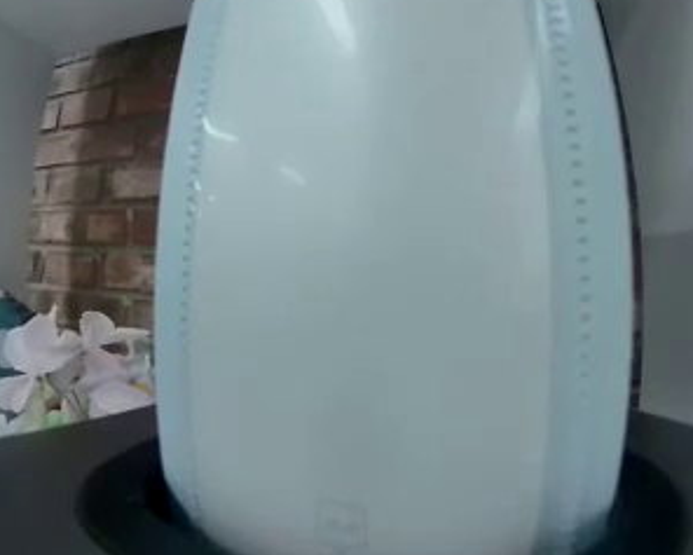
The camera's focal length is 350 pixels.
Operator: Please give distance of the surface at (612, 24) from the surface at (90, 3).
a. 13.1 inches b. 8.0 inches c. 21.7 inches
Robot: c
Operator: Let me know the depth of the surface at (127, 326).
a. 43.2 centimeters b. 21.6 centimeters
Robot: a
